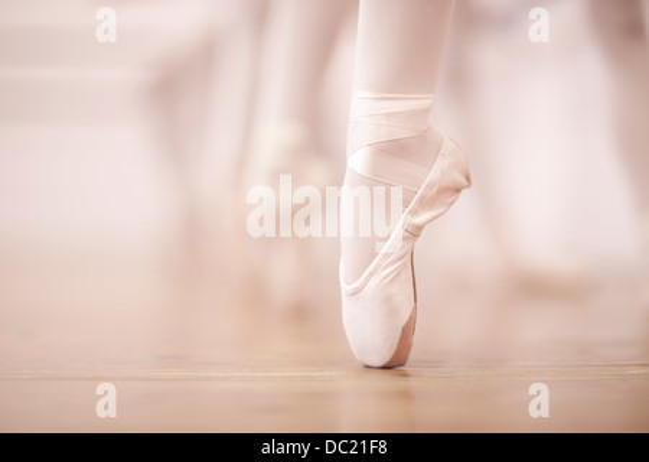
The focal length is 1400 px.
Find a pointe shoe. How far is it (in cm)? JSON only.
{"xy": [395, 272], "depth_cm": 128.8}
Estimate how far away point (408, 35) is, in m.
1.245
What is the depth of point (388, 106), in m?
1.267
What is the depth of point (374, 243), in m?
1.285
